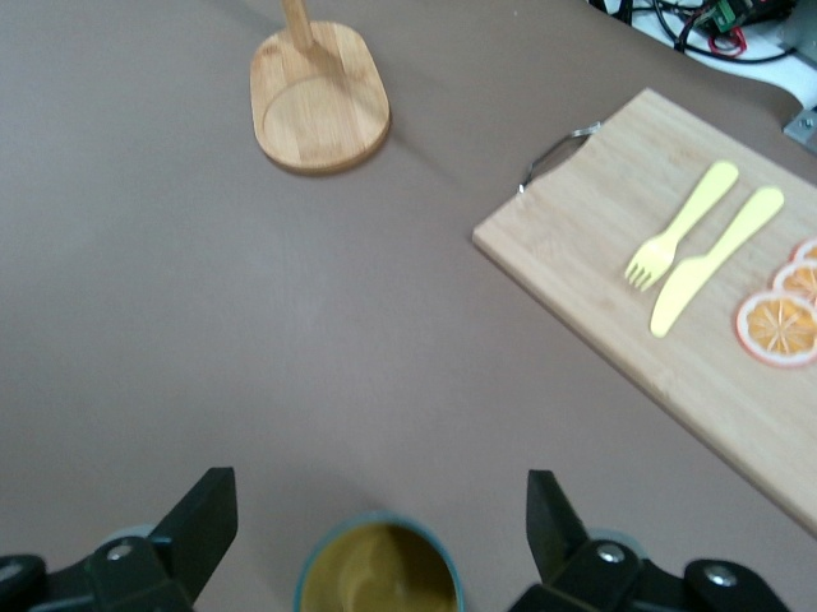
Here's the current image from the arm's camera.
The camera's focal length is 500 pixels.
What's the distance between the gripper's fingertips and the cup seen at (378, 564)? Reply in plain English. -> Estimated at 5.8 in.
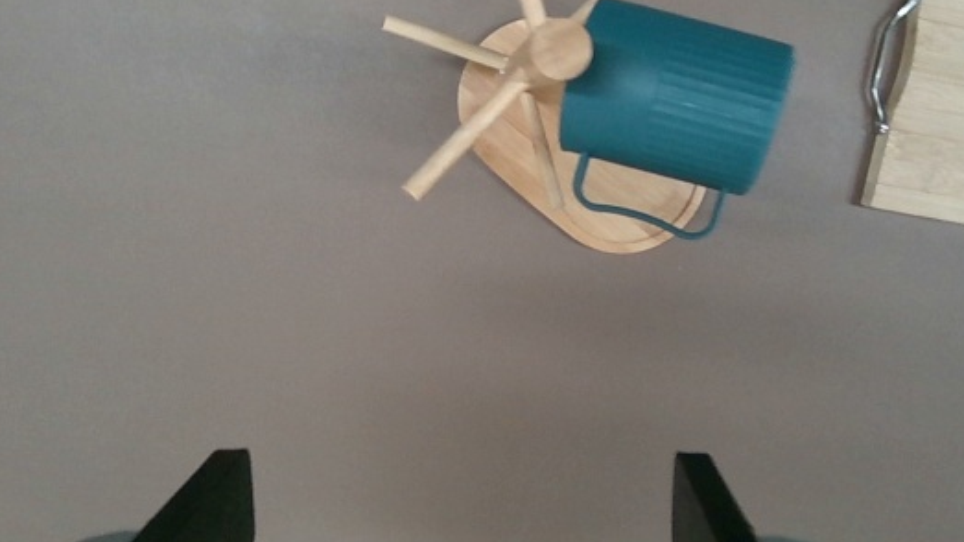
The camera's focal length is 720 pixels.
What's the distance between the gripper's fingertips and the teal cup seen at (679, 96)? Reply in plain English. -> Estimated at 8.4 in.
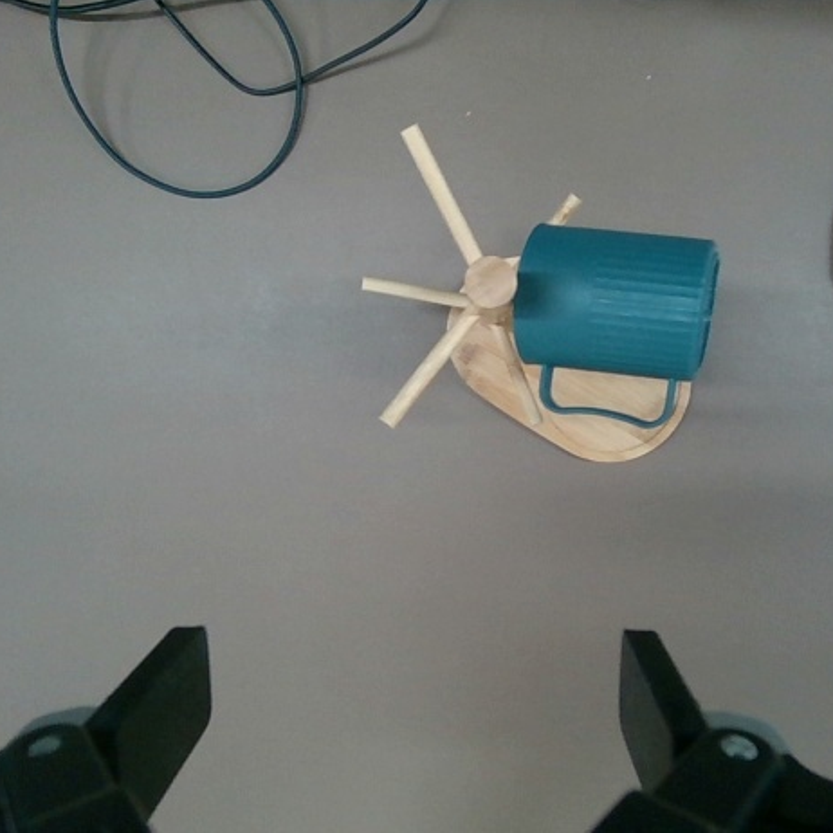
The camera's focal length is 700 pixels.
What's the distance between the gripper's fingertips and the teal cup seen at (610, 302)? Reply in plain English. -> Estimated at 9.5 in.
